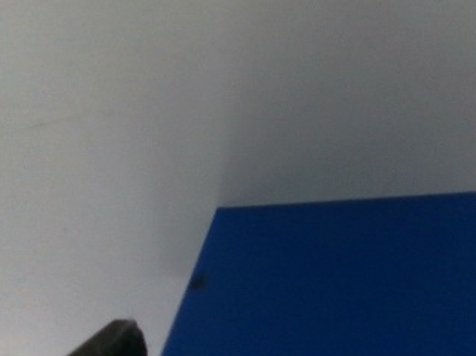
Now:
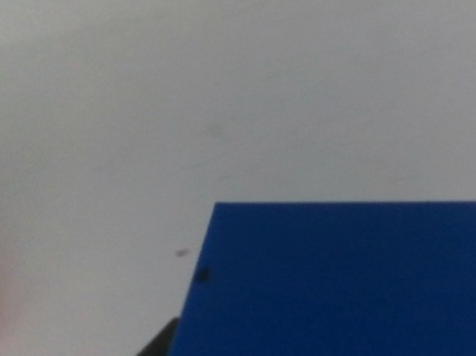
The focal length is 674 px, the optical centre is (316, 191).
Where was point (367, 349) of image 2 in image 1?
on the gripper
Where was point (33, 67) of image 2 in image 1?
out of view
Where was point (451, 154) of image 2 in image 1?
[63, 295]
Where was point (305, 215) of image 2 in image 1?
on the gripper
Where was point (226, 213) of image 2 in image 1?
on the gripper
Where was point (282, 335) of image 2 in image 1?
on the gripper
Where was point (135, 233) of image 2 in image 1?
out of view
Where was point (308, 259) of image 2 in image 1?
on the gripper
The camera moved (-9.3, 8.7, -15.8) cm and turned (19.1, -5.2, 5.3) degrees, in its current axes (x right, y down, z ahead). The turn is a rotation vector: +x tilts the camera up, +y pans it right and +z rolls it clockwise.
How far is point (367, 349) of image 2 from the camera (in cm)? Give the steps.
Match in image 1: it moves with the camera, so can't triangulate
Depth by eye ≈ 9.7 cm
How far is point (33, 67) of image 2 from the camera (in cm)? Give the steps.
Match in image 1: out of view, so can't triangulate
Depth by eye ≈ 29.4 cm
